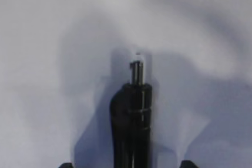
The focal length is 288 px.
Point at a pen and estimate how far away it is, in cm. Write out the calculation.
Position in the image: (133, 157)
Endpoints: (113, 160), (150, 161)
Size in pixels = sqrt((150 - 113)^2 + (161 - 160)^2) = 37 px
True size ≈ 1.5 cm
Distance = focal length * true size / size in pixels = 288 * 1.5 / 37 = 11.7 cm
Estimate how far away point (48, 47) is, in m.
0.107
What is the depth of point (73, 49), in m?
0.107
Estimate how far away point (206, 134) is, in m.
0.116
